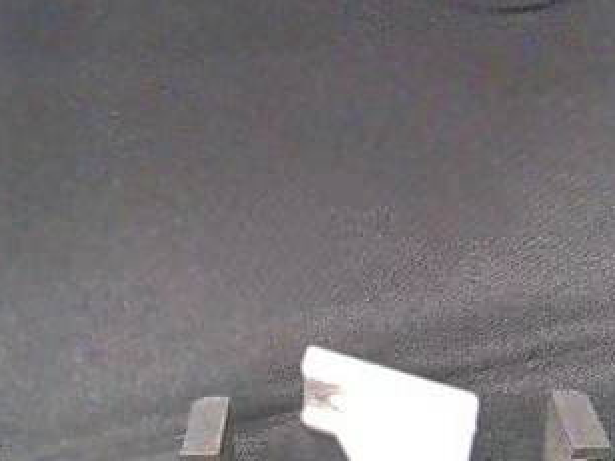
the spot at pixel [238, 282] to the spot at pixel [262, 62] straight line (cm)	8.5
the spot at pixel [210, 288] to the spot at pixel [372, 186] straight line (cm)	5.9
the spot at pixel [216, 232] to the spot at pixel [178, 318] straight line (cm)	2.9
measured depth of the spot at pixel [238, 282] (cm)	23.0
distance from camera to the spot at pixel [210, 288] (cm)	22.9
